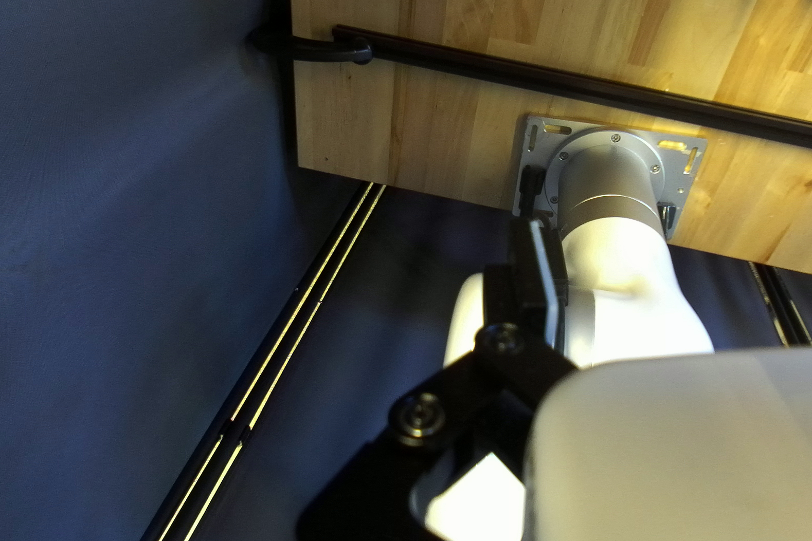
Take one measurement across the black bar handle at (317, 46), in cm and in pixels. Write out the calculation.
Physical size ≈ 11.9 cm
Opposite edges: (247, 38), (372, 54)
Size in pixels = √((372 - 247)² + (54 - 38)²) = 126 px
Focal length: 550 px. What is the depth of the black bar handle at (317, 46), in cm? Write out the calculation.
Distance from the camera = focal length · physical size / size in pixels = 550 · 11.9 / 126 = 51.9 cm
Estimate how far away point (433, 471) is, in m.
0.092
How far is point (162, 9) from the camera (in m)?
0.397
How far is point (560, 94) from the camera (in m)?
0.534
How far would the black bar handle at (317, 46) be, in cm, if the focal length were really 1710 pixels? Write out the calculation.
Distance from the camera = focal length · physical size / size in pixels = 1710 · 11.9 / 126 = 161.5 cm
